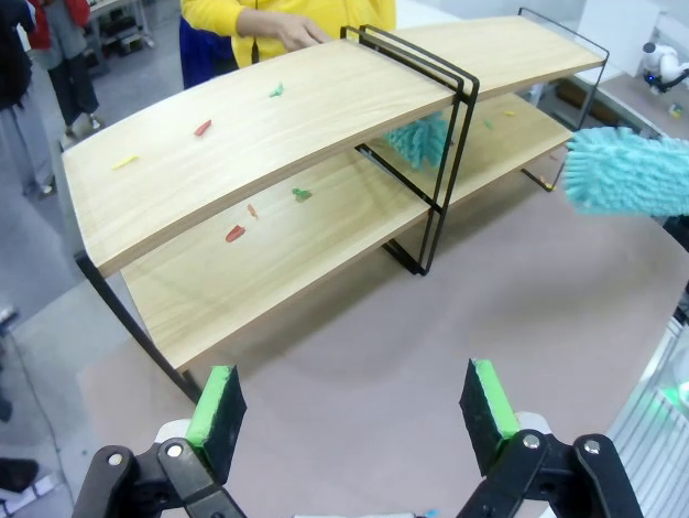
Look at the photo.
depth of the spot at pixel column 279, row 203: 55cm
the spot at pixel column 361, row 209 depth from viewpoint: 54cm
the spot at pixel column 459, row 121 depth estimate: 55cm
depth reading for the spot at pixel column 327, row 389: 55cm
